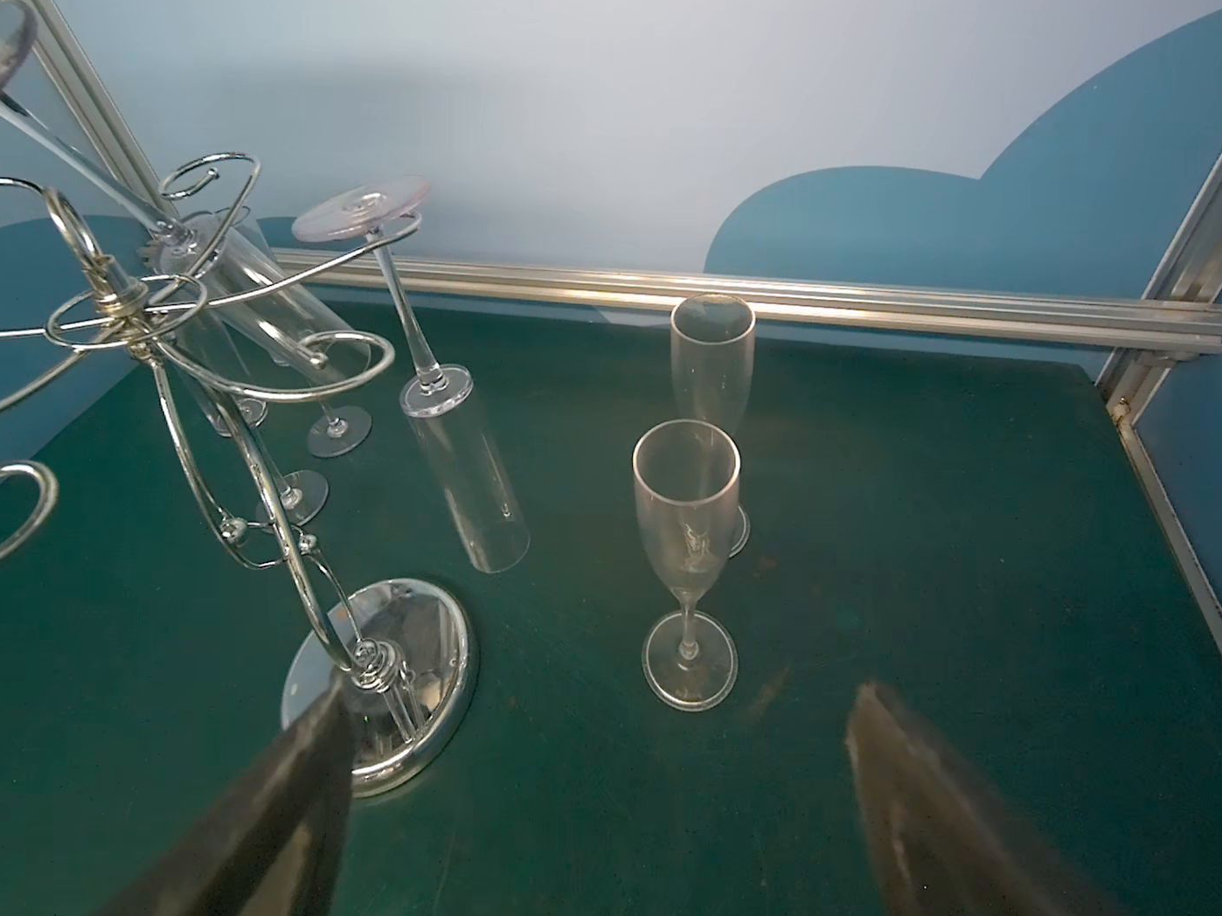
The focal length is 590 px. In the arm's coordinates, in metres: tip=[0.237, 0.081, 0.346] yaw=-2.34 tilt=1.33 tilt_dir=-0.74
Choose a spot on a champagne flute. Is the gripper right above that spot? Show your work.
Champagne flute: at (686, 464)
Where the gripper would land: below the picture
Offset right in the picture ≈ 0.039 m
Offset up in the picture ≈ 0.173 m
Picture right, in the arm's axes = (cos(yaw), sin(yaw)) = (cos(-2.34), sin(-2.34)) = (-0.696, -0.718)
Picture up, in the arm's axes = (-sin(yaw), cos(yaw)) = (0.718, -0.696)
Move = offset right × picture right + offset up × picture up = 0.039 × (-0.696, -0.718) + 0.173 × (0.718, -0.696) = (0.097, -0.148) m
New position = tip + move = (0.237, 0.081) + (0.097, -0.148) = (0.334, -0.067) m
Distance to move = √(0.097² + (-0.148)²) = 0.177 m
Lined up (within 0.02 m)? 0.177 ≥ 0.02, so no
